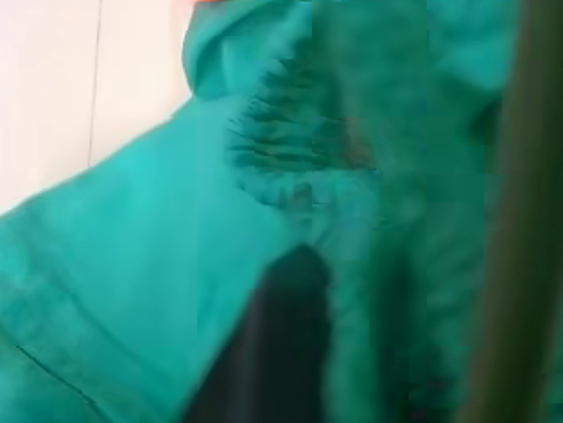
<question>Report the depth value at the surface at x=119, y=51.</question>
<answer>The surface at x=119, y=51 sits about 24.3 cm away.</answer>
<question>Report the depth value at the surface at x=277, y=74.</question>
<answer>The surface at x=277, y=74 sits about 10.7 cm away.</answer>
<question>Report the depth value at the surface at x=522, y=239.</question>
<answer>The surface at x=522, y=239 sits about 7.0 cm away.</answer>
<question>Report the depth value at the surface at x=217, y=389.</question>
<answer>The surface at x=217, y=389 sits about 6.8 cm away.</answer>
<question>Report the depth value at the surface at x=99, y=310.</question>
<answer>The surface at x=99, y=310 sits about 13.7 cm away.</answer>
